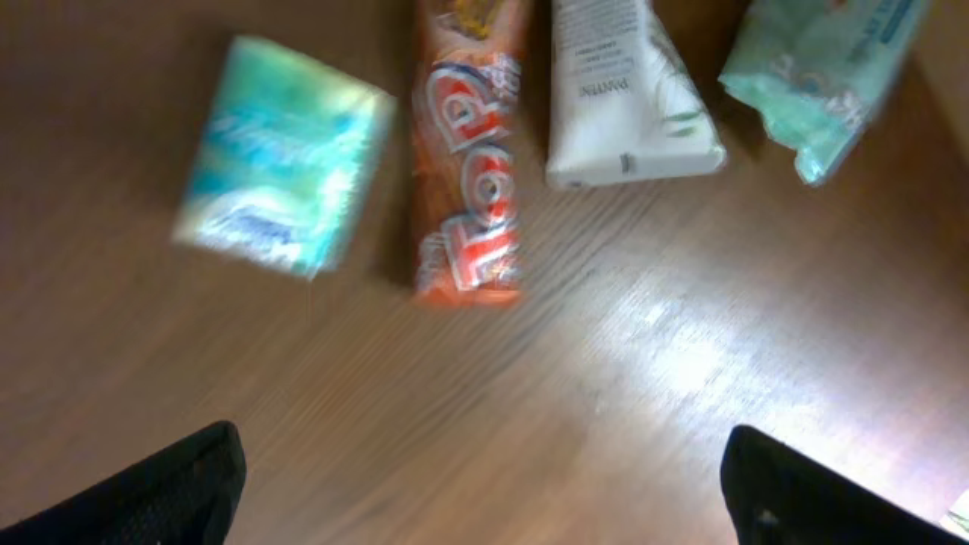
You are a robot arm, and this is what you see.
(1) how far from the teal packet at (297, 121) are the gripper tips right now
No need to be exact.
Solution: 0.15 meters.
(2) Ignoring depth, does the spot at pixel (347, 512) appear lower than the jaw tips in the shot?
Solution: Yes.
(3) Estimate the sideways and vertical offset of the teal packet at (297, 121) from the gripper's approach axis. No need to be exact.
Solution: Left: 0.07 meters / up: 0.05 meters.
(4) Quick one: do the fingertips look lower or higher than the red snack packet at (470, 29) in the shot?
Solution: Lower.
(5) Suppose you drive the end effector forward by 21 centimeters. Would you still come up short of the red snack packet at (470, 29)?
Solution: No.
